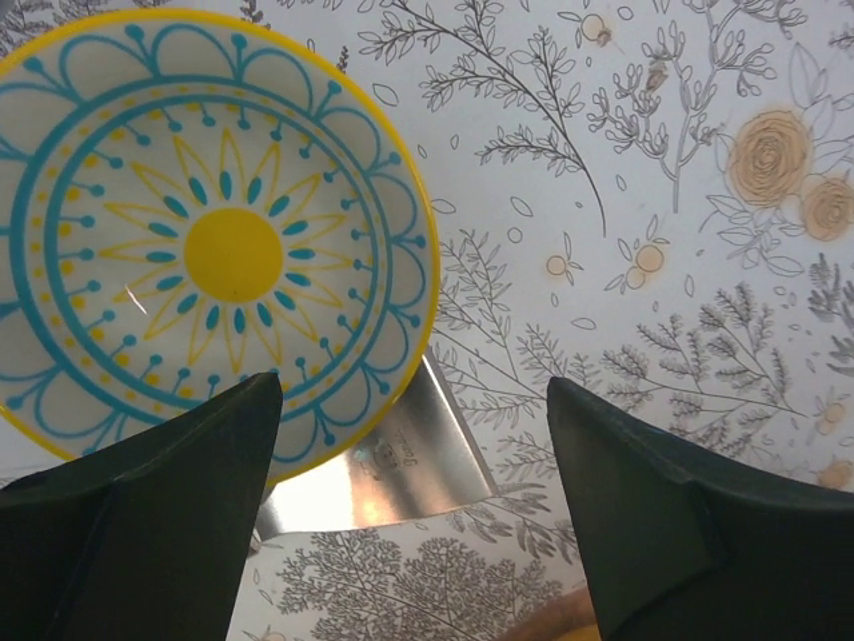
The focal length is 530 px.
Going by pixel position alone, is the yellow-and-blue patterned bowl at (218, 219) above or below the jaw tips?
In the 2D image, the yellow-and-blue patterned bowl at (218, 219) is above the jaw tips.
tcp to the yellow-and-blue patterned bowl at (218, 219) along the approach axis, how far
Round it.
The yellow-and-blue patterned bowl is 5 centimetres ahead.
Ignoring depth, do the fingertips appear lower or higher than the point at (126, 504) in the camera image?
In the camera image, the fingertips appear higher than the point at (126, 504).
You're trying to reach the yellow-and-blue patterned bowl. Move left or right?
Looks like left.
